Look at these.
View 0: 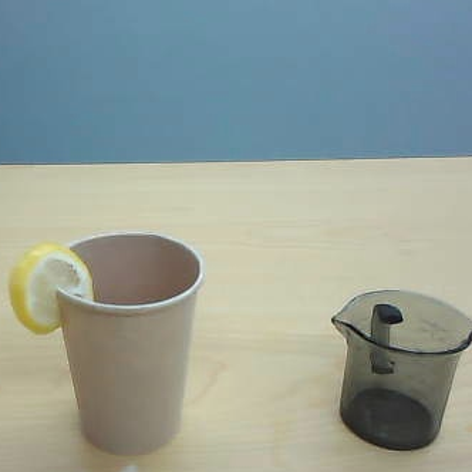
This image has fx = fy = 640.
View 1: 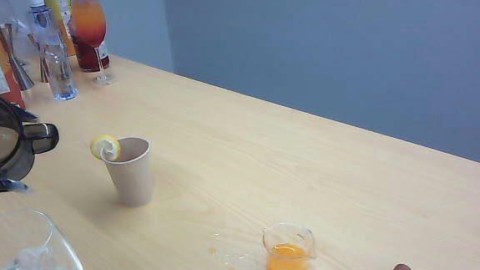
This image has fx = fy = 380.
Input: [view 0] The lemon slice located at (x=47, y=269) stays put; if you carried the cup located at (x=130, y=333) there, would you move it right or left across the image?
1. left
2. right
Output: 1
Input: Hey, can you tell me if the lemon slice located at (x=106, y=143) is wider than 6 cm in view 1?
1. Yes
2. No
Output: 2
